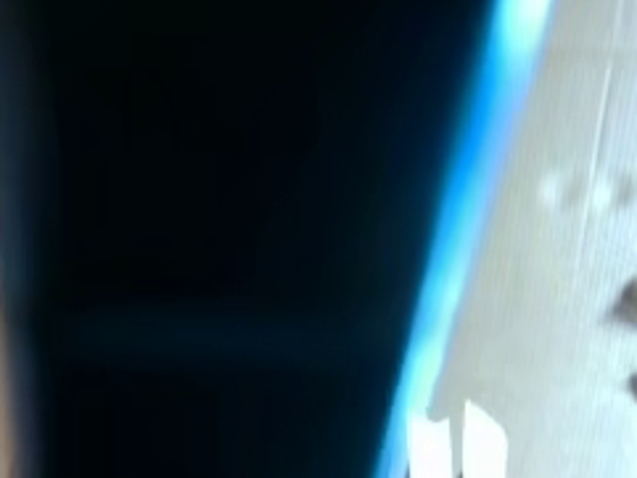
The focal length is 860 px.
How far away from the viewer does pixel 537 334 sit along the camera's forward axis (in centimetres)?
108.5

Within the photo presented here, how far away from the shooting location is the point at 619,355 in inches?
43.41

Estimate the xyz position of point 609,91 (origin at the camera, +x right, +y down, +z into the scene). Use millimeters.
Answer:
(309, -160, 1041)

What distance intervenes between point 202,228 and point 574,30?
40.93 inches

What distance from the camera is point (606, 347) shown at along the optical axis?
1099 mm

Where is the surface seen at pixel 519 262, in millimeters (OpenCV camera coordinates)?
(224, 30, 1066)

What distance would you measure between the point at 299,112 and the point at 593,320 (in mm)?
1098

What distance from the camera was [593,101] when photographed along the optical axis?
104.1 cm

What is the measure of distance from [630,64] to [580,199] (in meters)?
0.153

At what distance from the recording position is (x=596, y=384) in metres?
1.107

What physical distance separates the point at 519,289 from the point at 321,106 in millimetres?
1055

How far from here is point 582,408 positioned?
1.111 meters

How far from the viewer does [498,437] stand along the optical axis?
3.624 feet

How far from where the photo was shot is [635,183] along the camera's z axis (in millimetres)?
1066

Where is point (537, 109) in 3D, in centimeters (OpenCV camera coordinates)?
(23.4, -14.1, 103.5)

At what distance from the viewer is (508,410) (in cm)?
110.0
